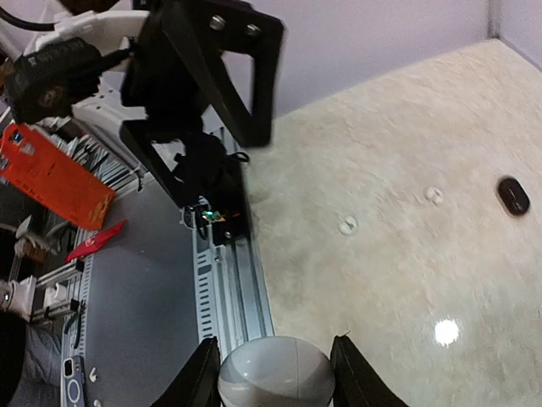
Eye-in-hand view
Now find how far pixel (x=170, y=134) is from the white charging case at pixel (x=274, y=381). Approx. 0.181 m.
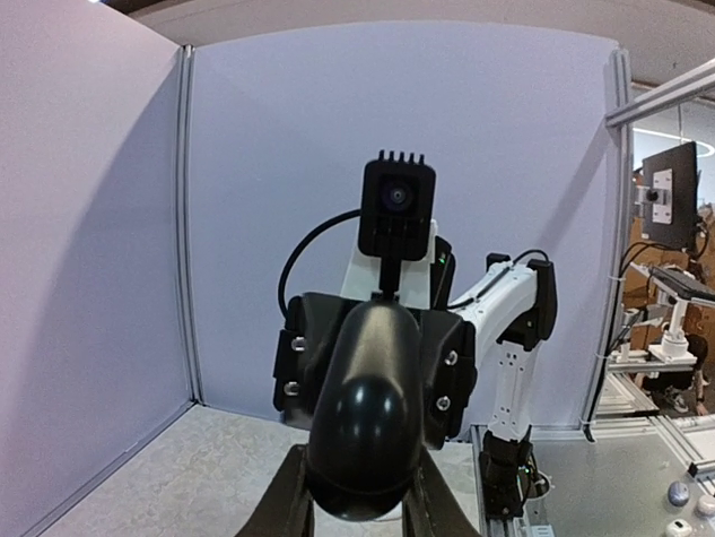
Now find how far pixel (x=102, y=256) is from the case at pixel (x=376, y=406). Approx. 0.774 m.
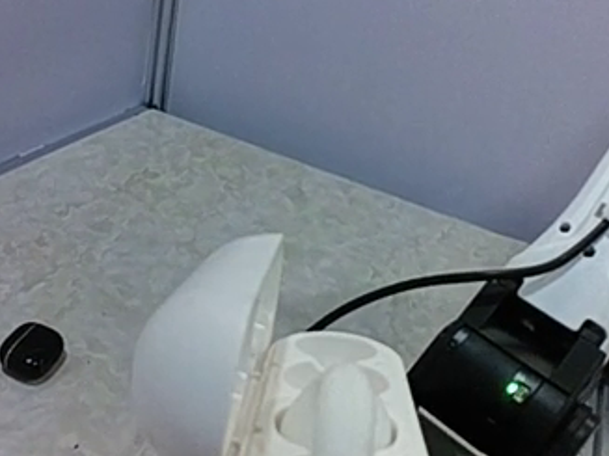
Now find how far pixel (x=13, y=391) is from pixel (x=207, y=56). Approx. 0.667 m.
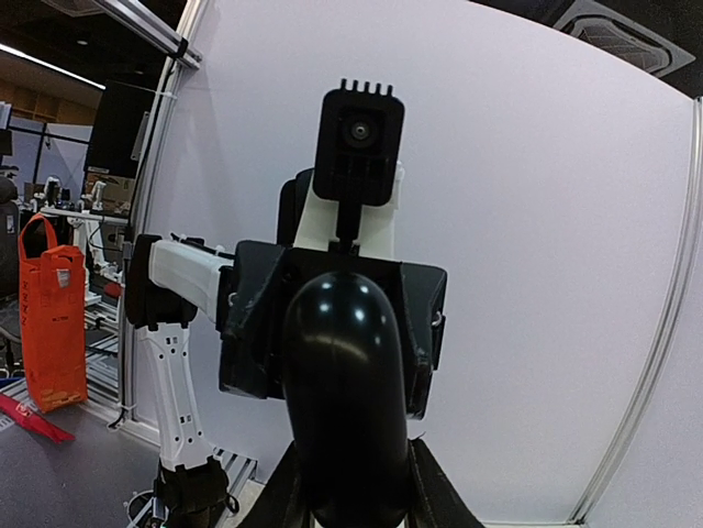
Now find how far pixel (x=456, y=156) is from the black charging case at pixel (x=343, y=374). Approx. 0.564 m.
